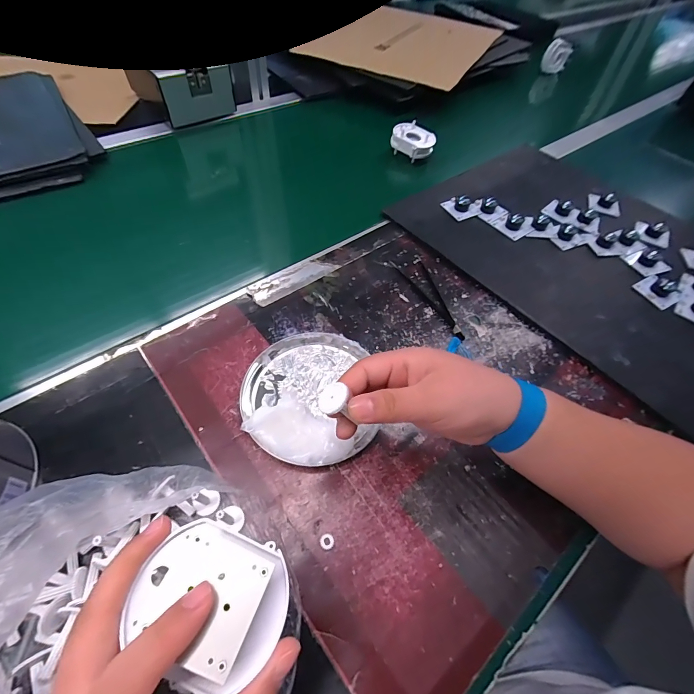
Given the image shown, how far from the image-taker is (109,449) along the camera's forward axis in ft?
0.94

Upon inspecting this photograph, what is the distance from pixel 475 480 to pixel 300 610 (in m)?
0.16

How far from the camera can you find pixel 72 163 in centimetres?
50.6

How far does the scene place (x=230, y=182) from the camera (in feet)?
2.56

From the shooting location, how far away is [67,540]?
0.734 ft

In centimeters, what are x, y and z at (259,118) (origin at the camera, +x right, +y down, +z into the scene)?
(-18.3, -48.0, 73.1)

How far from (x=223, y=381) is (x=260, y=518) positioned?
0.13m

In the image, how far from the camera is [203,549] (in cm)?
15.8

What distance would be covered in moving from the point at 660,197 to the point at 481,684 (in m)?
0.87

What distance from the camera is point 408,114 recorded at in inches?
28.60

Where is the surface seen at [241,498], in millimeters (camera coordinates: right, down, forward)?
(-81, 118, 270)

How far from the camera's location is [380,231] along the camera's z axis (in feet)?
1.54

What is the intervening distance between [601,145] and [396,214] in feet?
1.93

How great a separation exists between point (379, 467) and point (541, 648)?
282mm

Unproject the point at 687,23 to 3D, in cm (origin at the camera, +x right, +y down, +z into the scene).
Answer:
(148.9, -141.8, 152.5)

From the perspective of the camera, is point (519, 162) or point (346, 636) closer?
point (346, 636)

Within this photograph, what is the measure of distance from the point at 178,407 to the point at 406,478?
0.21 m

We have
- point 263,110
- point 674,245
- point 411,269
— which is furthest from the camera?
point 263,110

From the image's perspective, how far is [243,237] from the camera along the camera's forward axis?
0.93m

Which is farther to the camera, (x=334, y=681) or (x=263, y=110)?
(x=263, y=110)

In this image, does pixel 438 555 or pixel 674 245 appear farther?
pixel 674 245

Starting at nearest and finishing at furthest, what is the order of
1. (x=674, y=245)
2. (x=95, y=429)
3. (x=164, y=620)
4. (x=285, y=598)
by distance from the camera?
(x=164, y=620)
(x=285, y=598)
(x=95, y=429)
(x=674, y=245)

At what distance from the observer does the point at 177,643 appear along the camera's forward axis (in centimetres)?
13.1
